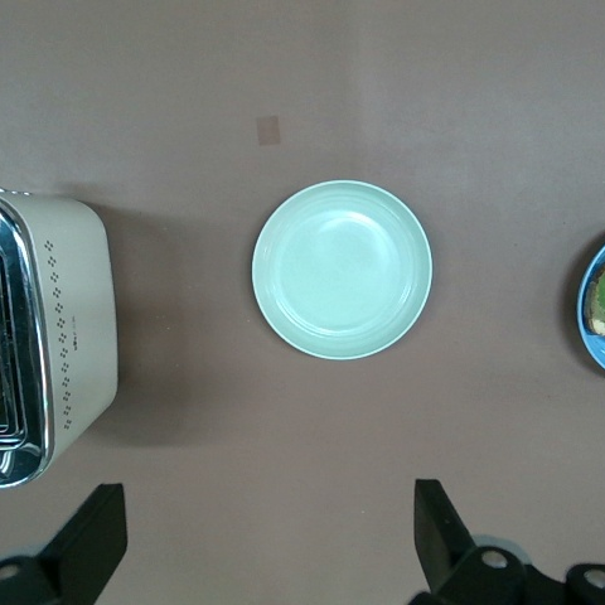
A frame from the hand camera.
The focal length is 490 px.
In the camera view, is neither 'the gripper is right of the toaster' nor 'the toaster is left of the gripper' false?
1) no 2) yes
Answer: 2) yes
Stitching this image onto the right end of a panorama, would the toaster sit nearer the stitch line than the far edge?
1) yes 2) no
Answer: 1) yes
